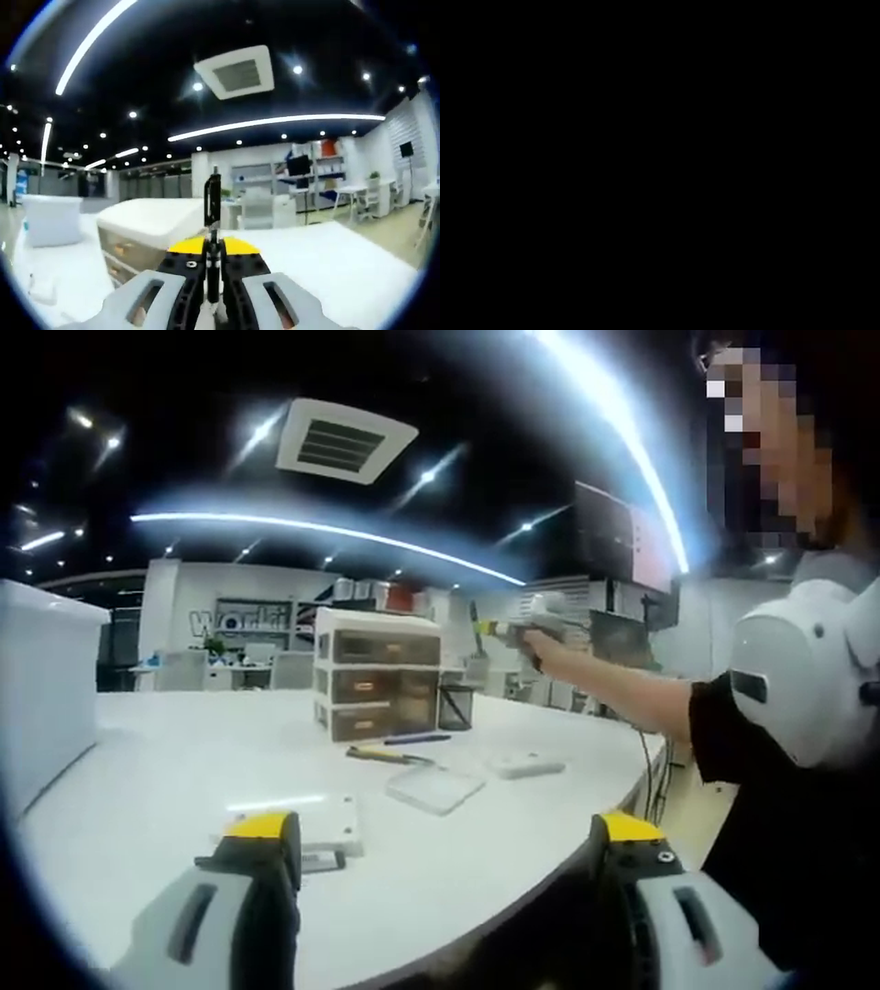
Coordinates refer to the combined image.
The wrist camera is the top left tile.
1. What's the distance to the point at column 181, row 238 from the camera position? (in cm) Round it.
Close to 19 centimetres.
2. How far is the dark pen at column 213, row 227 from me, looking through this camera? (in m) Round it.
Somewhere near 0.12 metres.
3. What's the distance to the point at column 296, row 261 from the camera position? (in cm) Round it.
It's 38 centimetres away.
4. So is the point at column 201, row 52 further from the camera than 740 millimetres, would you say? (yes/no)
yes
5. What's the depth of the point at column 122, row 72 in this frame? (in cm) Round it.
Depth: 150 centimetres.
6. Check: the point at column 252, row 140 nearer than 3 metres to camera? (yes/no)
no
